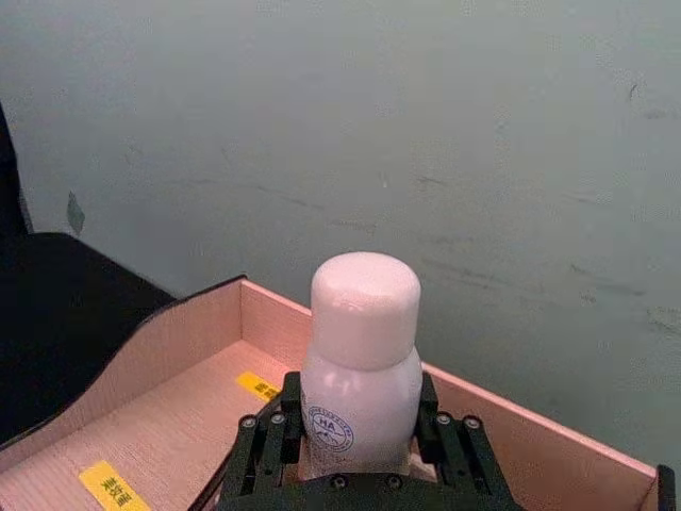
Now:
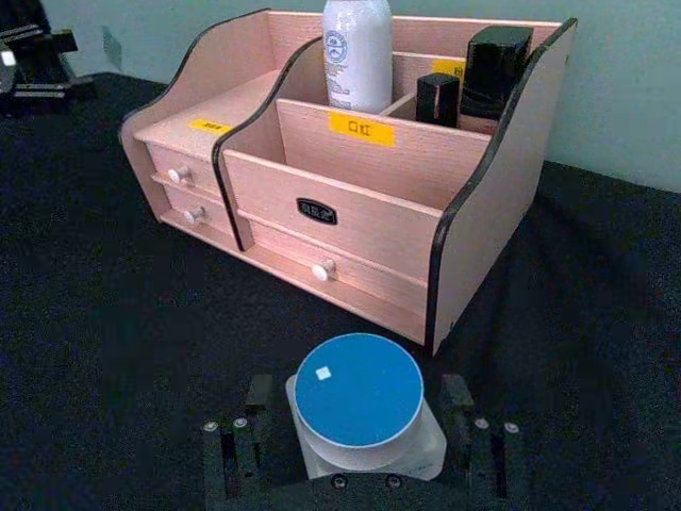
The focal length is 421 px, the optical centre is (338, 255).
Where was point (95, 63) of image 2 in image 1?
[53, 219]
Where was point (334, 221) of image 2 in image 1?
out of view
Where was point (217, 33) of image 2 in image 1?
[166, 317]
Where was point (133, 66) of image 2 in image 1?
[92, 237]
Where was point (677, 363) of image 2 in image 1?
out of view
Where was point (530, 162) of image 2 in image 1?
out of view
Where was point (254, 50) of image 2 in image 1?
[216, 325]
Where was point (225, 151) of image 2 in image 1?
out of view
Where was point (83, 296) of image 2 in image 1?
out of view
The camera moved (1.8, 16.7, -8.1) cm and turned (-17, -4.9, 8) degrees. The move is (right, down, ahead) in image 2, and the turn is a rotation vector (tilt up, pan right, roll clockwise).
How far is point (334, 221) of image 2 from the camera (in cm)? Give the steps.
Same point in image 1: out of view, so can't triangulate
Depth ≈ 24.8 cm
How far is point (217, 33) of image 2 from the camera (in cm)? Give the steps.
Same point in image 1: (166, 317)
Lens distortion: small
Corrected for the turn = (166, 317) rotated by (17, 4.9, -8) degrees = (209, 212)
Shift in y = 212 − 33 = 179 px
Pixels from centre = 212 − 255 = -43 px
Depth = (focal length × move down − pixels from centre × move ahead) / shift = (421 × 16.7 − (-43) × (-8.1)) / 179 = (7030.7 − 348.3) / 179 = 6682.4 / 179 = 37.3 cm
